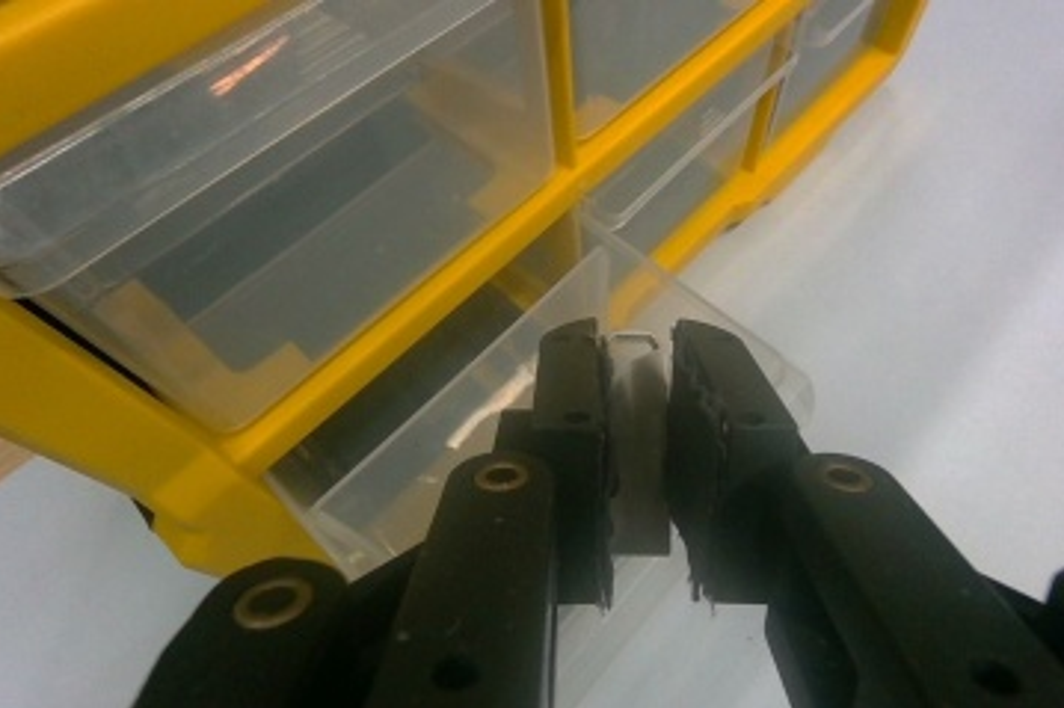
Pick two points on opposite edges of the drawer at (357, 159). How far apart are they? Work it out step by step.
Real span ≈ 11.1 cm
Edges: (65, 325), (542, 54)
Span in the image = sqrt((542 - 65)^2 + (325 - 54)^2) = 549 px
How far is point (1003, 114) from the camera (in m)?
0.355
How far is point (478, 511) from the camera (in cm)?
6.7
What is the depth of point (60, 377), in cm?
10.3
